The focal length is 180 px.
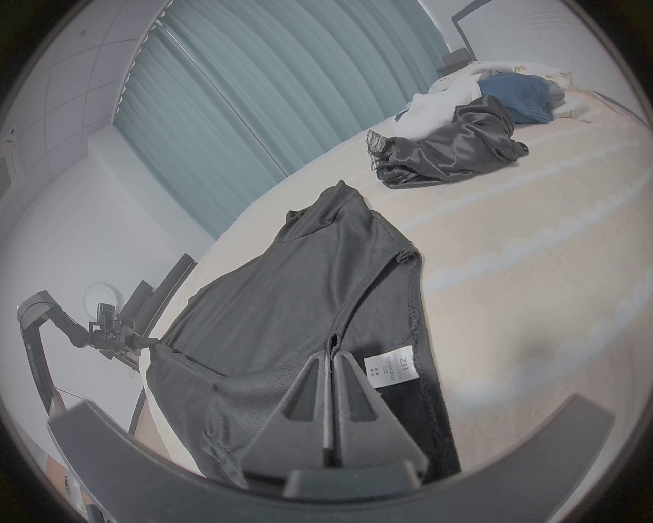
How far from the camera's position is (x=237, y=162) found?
1532 mm

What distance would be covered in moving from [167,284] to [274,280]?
2424 mm

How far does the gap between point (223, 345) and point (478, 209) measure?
32.5 cm

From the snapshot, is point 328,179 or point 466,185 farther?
point 328,179

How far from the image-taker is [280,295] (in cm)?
19.9

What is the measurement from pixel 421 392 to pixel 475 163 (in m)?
0.220

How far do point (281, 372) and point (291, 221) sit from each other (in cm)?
26.4

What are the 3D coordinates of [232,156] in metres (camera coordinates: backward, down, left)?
(-1.493, -1.053, 0.943)

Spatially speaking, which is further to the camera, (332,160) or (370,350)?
(332,160)

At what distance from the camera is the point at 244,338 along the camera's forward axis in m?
0.185

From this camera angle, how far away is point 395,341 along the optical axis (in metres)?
0.103

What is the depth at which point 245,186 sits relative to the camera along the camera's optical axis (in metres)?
1.728

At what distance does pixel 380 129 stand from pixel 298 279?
31.97 inches

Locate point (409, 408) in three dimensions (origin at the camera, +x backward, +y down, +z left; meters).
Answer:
(-0.069, 0.075, -0.042)

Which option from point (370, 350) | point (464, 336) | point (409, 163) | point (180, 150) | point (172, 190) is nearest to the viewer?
point (464, 336)

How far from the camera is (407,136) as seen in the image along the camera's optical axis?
0.683 feet

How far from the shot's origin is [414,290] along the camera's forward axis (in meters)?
0.117

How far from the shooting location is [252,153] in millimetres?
1449

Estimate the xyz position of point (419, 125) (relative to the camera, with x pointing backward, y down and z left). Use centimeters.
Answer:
(-19.4, -19.3, -13.3)

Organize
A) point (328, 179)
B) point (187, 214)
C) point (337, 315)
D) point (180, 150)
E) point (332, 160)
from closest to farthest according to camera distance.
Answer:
point (337, 315)
point (328, 179)
point (332, 160)
point (180, 150)
point (187, 214)

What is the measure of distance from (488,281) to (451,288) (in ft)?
0.084

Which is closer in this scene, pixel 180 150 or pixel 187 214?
pixel 180 150

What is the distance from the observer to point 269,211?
649mm
